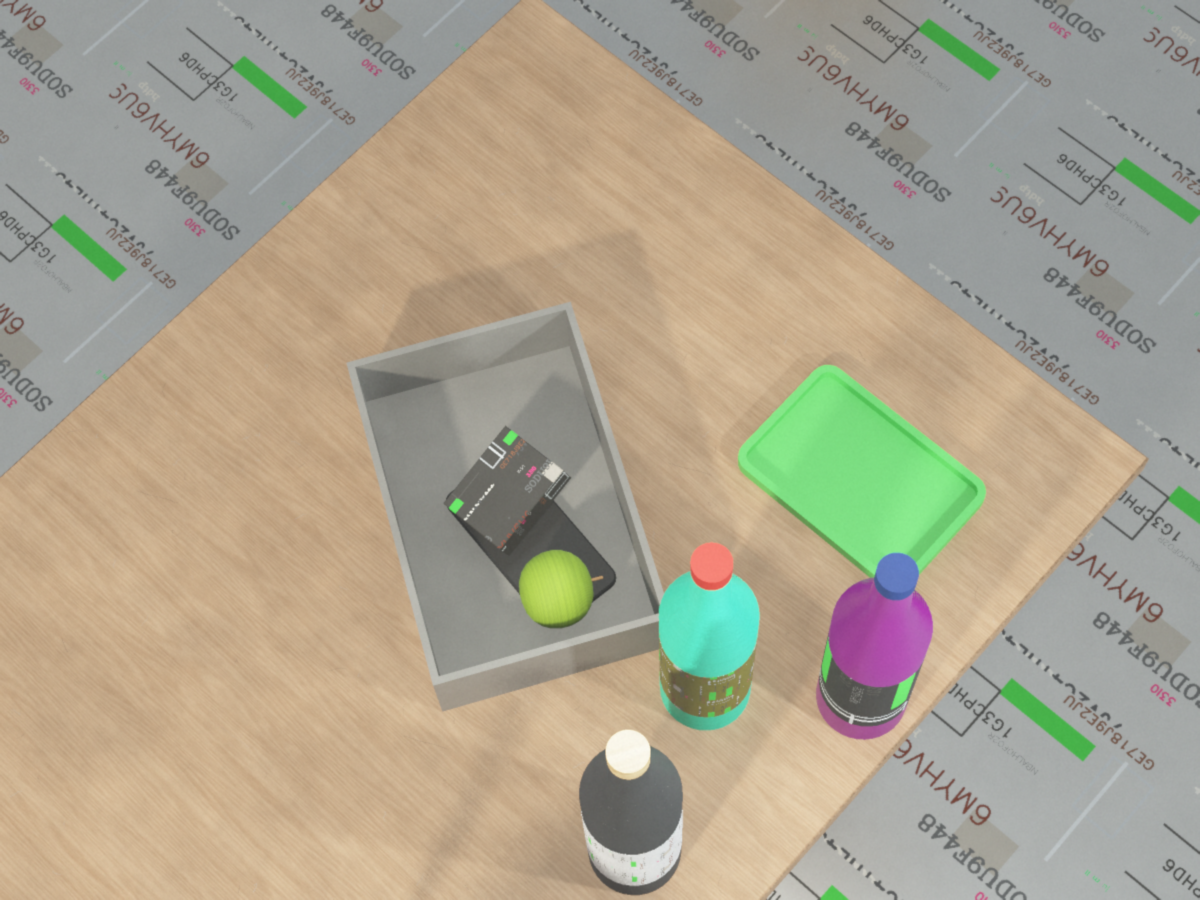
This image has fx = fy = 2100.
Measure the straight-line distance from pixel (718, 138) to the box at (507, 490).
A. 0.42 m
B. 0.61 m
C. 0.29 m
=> A
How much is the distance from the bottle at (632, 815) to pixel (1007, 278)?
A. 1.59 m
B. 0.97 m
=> A
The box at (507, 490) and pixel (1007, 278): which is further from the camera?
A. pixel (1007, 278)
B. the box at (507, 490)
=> A
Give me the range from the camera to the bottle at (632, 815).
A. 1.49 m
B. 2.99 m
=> A
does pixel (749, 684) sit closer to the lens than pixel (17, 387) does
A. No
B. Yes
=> B
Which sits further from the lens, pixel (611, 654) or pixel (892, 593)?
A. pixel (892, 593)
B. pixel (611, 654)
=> B
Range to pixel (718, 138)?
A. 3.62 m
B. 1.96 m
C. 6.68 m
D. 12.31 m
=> B
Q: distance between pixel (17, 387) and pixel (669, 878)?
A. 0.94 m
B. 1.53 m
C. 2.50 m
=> B
